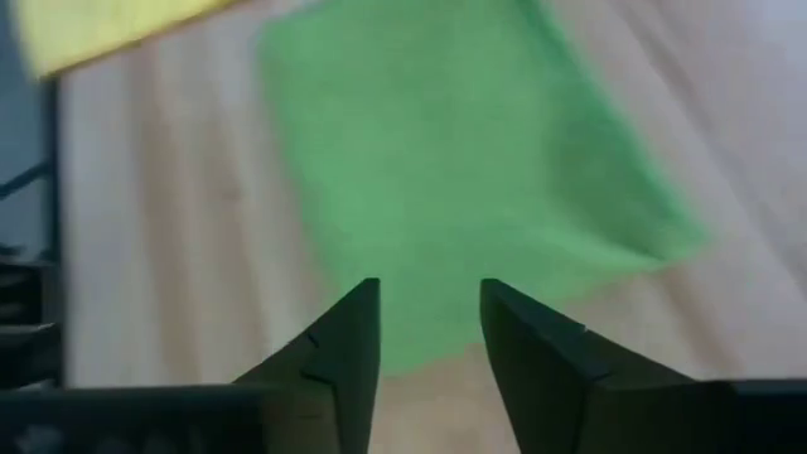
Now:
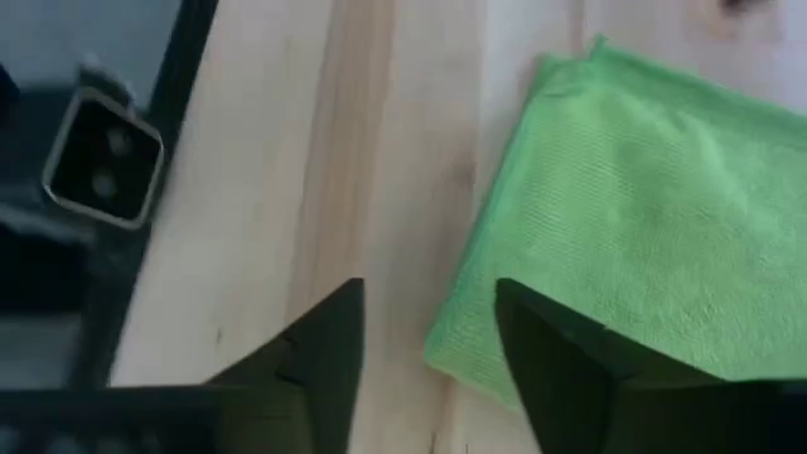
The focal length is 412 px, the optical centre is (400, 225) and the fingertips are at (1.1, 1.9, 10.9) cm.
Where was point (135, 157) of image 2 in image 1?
[29, 283]
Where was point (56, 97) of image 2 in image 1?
out of view
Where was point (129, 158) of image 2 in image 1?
[23, 285]
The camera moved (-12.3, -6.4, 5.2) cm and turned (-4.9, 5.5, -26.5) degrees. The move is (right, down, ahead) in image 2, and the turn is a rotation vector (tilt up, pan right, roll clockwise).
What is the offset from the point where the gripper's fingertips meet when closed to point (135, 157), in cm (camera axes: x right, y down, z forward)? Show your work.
Match in image 1: (29, 283)
Lens distortion: small
With the camera's turn undone = (29, 283) rotated by (4.9, -5.5, 26.5) degrees = (-30, 53)
Parallax in x = -30 − 135 = -165 px
Pixels from centre = -30 − 400 = -430 px
Depth = (focal length × move right − pixels from centre × move ahead) ÷ parallax = (412 × (-12.3) − (-430) × 5.2) ÷ (-165) = (-5067.6 − (-2236)) ÷ (-165) = -2831.6 ÷ (-165) = 17.2 cm
Right of the camera = (x − centre x) × depth ÷ focal length = (135 − 400) × 17.2 ÷ 412 = -11.1 cm
Down from the camera = (y − centre y) × depth ÷ focal length = (157 − 225) × 17.2 ÷ 412 = -2.8 cm
From the fingertips = (right, down, depth) − fingertips = (-11.1, -2.8, 17.2) − (1.1, 1.9, 10.9) = (-12.2, -4.7, 6.3) cm
If I closed now, would that point be between the fingertips? no
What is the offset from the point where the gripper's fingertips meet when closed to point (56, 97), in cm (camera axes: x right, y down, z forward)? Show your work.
Match in image 1: out of view, so can't triangulate
Estimated depth ≈ 14.2 cm
Right of the camera ≈ -12.0 cm
Down from the camera ≈ -4.5 cm
From the fingertips = (right, down, depth) − fingertips = (-12.0, -4.5, 14.2) − (1.1, 1.9, 10.9) = (-13.1, -6.4, 3.3) cm
If I closed now, would that point be between the fingertips? no
